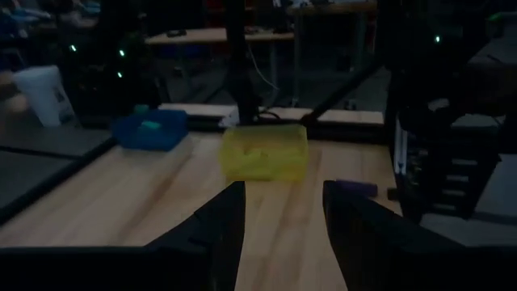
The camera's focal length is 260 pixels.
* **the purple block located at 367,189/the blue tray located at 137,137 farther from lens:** the blue tray
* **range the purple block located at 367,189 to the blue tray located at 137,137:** 22.7 inches
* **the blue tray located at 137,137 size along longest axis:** 7.9 inches
